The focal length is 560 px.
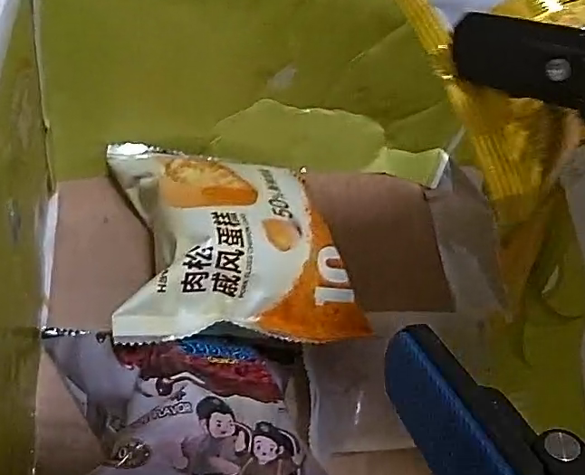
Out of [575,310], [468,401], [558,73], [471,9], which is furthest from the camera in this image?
[575,310]

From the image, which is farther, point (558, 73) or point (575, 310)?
point (575, 310)

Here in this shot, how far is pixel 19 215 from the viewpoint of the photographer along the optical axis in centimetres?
19.0

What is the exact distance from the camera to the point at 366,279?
11.83 inches

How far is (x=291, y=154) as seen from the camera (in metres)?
0.306

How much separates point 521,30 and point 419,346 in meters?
0.078

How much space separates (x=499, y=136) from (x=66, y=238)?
0.200 m

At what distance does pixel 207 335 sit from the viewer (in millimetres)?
207

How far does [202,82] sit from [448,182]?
16.0 cm

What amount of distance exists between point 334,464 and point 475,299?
0.116m

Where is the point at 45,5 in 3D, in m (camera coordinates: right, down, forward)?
(-0.094, -0.091, 0.189)

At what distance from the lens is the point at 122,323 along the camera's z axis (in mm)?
190

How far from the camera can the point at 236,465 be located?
6.59 inches

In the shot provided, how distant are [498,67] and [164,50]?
153 mm

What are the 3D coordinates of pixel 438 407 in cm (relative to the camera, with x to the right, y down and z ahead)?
(2.8, 3.1, 9.8)

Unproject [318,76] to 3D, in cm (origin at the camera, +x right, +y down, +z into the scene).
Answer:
(1.5, -7.9, 27.0)

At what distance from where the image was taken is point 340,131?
1.004 ft

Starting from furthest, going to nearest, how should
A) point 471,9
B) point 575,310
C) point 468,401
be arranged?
1. point 575,310
2. point 471,9
3. point 468,401

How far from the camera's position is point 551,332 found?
0.250m

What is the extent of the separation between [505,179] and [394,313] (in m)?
0.155

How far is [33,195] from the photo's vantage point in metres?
0.219

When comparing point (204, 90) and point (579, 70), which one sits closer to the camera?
point (579, 70)

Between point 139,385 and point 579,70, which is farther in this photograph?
point 139,385
